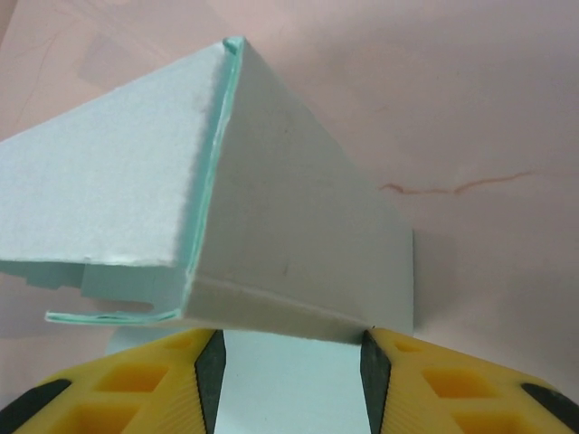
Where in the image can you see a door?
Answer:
I can't find the door in this picture.
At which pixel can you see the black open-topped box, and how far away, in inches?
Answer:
I can't find the black open-topped box in this picture.
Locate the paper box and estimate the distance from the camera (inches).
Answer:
[289, 227], 3in
